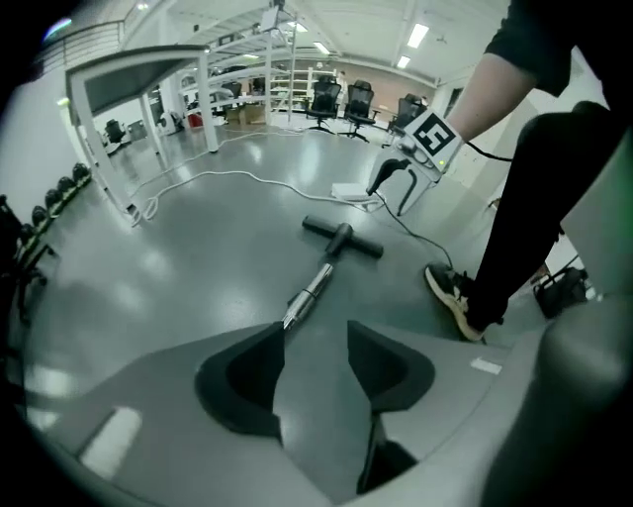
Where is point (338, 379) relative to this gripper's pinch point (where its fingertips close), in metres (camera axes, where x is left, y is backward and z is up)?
(-0.043, -0.153, -0.229)

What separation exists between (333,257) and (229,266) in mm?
299

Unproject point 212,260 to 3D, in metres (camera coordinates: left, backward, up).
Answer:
(0.296, -0.379, -0.031)

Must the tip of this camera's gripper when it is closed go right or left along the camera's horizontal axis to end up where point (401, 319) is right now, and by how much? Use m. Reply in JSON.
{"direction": "right", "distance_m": 0.227}

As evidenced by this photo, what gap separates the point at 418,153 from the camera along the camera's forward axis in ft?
0.680

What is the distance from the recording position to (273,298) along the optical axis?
348 mm

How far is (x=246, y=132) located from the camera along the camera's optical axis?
49.26 inches

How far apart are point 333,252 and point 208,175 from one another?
773 millimetres

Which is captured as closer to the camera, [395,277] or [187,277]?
[187,277]

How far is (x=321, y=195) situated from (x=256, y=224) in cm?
30.8

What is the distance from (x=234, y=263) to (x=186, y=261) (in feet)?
0.529

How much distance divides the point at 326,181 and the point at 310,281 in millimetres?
540

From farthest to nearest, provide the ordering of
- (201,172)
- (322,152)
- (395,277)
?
(322,152)
(201,172)
(395,277)

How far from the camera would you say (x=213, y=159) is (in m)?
0.772

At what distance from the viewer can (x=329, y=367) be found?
10.89 inches

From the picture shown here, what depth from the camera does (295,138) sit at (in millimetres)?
1164

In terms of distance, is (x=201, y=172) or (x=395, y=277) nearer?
(x=395, y=277)

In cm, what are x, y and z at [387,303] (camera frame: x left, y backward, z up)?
(-20.0, -37.8, -14.8)

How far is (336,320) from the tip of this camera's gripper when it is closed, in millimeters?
262

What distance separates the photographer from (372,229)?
0.541 metres

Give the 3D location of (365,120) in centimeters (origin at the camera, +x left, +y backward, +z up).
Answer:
(-89.1, -207.6, 230.7)

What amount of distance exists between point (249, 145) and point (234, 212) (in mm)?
856

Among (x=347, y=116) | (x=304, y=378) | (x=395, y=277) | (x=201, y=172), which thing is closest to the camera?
(x=304, y=378)

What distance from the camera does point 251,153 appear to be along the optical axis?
0.849 meters

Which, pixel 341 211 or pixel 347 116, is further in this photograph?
pixel 347 116

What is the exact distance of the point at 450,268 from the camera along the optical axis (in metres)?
0.407

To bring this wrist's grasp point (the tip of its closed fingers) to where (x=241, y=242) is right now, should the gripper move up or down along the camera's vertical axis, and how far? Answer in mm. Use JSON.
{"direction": "up", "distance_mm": 78}
